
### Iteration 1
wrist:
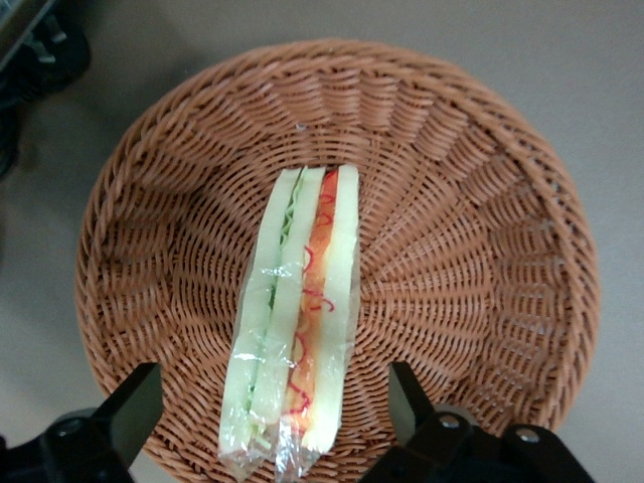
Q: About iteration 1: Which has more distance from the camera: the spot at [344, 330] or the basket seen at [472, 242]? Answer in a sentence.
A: In terms of distance to the camera, between the basket seen at [472, 242] and the spot at [344, 330] the larger belongs to the basket seen at [472, 242].
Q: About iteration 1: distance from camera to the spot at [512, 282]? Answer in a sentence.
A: Measured from the camera, the spot at [512, 282] is 238 mm away.

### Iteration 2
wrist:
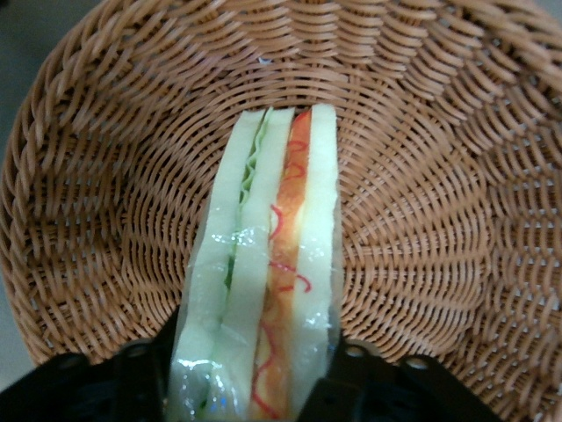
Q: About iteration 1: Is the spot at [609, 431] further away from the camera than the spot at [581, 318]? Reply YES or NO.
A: YES.
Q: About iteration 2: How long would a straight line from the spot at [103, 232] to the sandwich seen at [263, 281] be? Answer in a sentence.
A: The spot at [103, 232] and the sandwich seen at [263, 281] sit about 132 mm from each other.
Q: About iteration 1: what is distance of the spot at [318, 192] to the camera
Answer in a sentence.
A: The distance between the lens and the spot at [318, 192] is 216 mm.
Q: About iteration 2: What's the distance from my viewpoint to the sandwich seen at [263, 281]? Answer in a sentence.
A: The distance from the camera to the sandwich seen at [263, 281] is 117 mm.
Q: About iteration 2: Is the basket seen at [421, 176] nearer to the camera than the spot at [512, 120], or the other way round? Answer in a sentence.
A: Of the two, the spot at [512, 120] and the basket seen at [421, 176], the one nearest the camera is the spot at [512, 120].
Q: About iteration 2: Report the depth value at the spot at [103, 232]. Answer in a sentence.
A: Relative to the camera, the spot at [103, 232] sits at a depth of 201 mm.
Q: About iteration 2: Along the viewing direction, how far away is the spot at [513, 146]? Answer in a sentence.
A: The spot at [513, 146] lies at roughly 156 mm from the camera.
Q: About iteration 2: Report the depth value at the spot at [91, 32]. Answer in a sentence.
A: In camera coordinates, the spot at [91, 32] has a depth of 139 mm.
